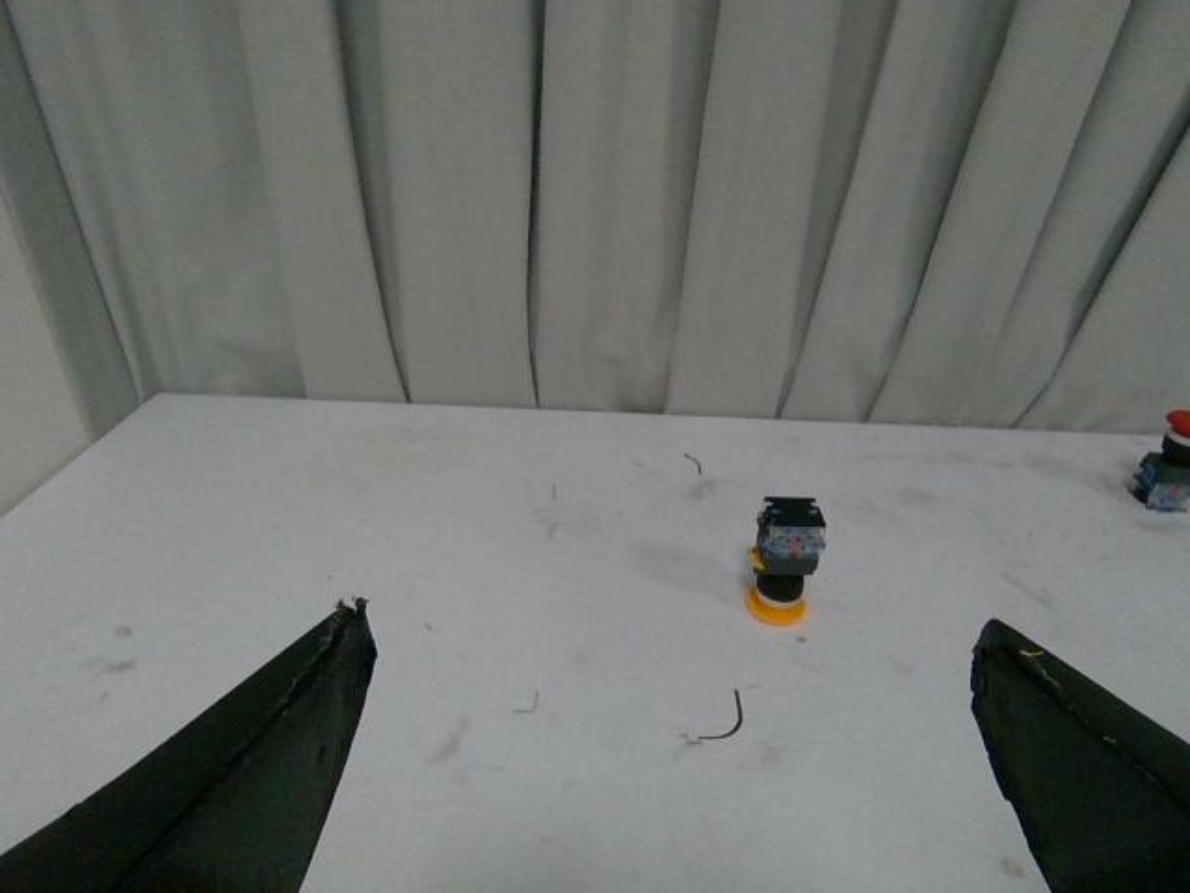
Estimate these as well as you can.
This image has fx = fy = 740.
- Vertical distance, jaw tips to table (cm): 26.2
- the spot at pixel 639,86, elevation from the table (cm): 28.8
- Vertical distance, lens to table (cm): 33.2
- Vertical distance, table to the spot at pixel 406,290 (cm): 12.2
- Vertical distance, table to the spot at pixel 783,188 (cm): 22.1
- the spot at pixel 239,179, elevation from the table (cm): 20.8
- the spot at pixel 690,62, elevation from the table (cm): 30.4
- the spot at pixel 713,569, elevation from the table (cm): 0.0
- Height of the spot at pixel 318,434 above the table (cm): 0.0
